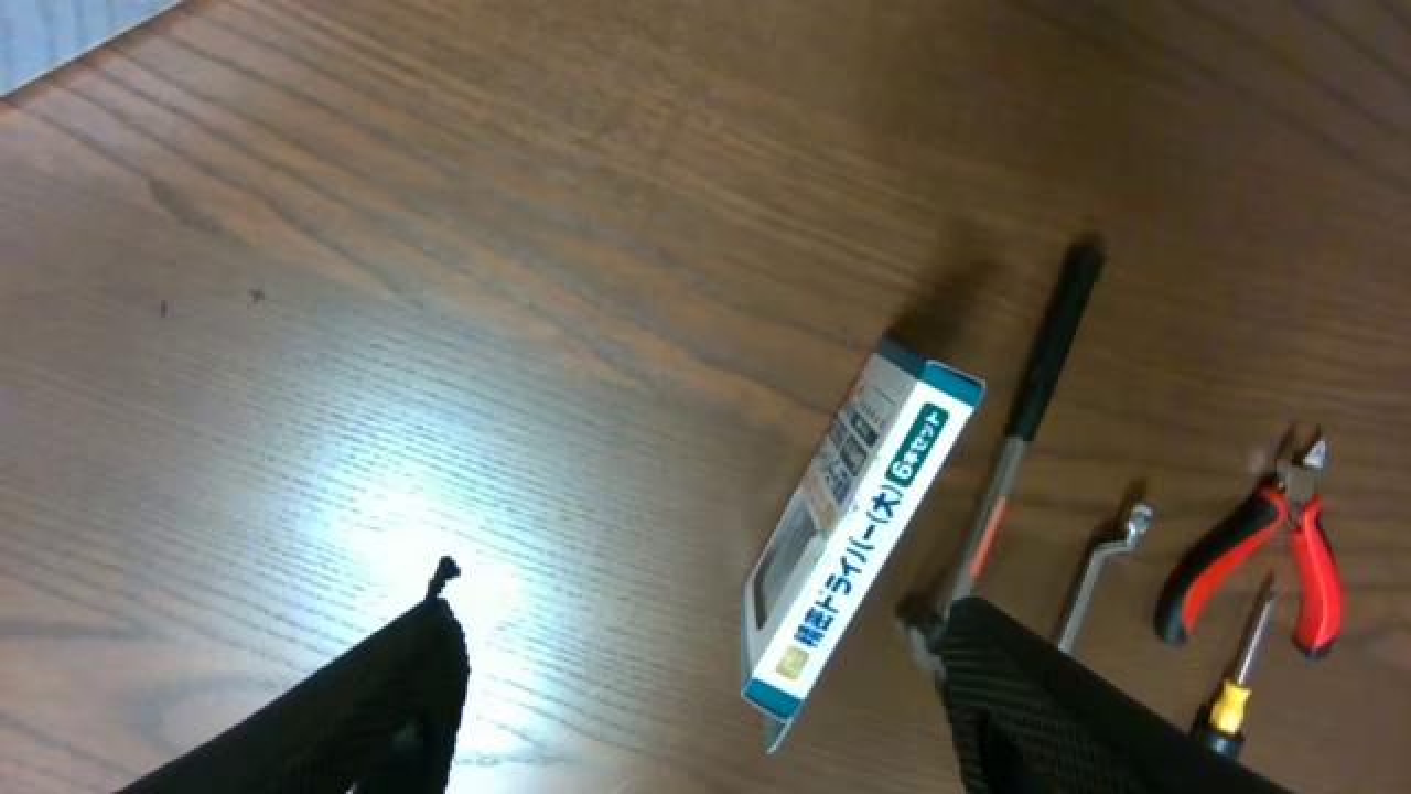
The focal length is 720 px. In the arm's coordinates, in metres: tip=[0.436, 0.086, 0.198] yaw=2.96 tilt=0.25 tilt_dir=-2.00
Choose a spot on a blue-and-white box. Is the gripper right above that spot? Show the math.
Blue-and-white box: pixel (913, 400)
Going straight down, the gripper lands at: (669, 385)
Offset right in the picture ≈ 0.076 m
Offset up in the picture ≈ 0.009 m (measured parallel to the ground, though from here the point appears below the landing spot)
Picture right, in the arm's axes = (cos(yaw), sin(yaw)) = (cos(2.96), sin(2.96)) = (-0.984, 0.181)
Picture up, in the arm's axes = (-sin(yaw), cos(yaw)) = (-0.181, -0.984)
Move = offset right × picture right + offset up × picture up = 0.076 × (-0.984, 0.181) + 0.009 × (-0.181, -0.984) = (-0.076, 0.005) m
New position = tip + move = (0.436, 0.086) + (-0.076, 0.005) = (0.360, 0.091) m
Length of the move = √((-0.076)² + 0.005²) = 0.076 m
Lined up (within 0.02 m)? 0.076 ≥ 0.02, so no
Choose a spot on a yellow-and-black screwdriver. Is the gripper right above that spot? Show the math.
Yellow-and-black screwdriver: pixel (1226, 715)
Going straight down, the gripper lands at: (669, 385)
Offset right in the picture ≈ 0.261 m
Offset up in the picture ≈ -0.155 m
Picture right, in the arm's axes = (cos(yaw), sin(yaw)) = (cos(2.96), sin(2.96)) = (-0.984, 0.181)
Picture up, in the arm's axes = (-sin(yaw), cos(yaw)) = (-0.181, -0.984)
Move = offset right × picture right + offset up × picture up = 0.261 × (-0.984, 0.181) + (-0.155) × (-0.181, -0.984) = (-0.229, 0.200) m
New position = tip + move = (0.436, 0.086) + (-0.229, 0.200) = (0.207, 0.286) m
Length of the move = √((-0.229)² + 0.200²) = 0.304 m
Lined up (within 0.02 m)? 0.304 ≥ 0.02, so no
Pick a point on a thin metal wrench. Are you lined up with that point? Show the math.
Thin metal wrench: pixel (1138, 514)
Going straight down, the gripper lands at: (669, 385)
Offset right in the picture ≈ 0.203 m
Offset up in the picture ≈ -0.055 m
Picture right, in the arm's axes = (cos(yaw), sin(yaw)) = (cos(2.96), sin(2.96)) = (-0.984, 0.181)
Picture up, in the arm's axes = (-sin(yaw), cos(yaw)) = (-0.181, -0.984)
Move = offset right × picture right + offset up × picture up = 0.203 × (-0.984, 0.181) + (-0.055) × (-0.181, -0.984) = (-0.190, 0.091) m
New position = tip + move = (0.436, 0.086) + (-0.190, 0.091) = (0.246, 0.177) m
Length of the move = √((-0.190)² + 0.091²) = 0.211 m
Lined up (within 0.02 m)? 0.211 ≥ 0.02, so no
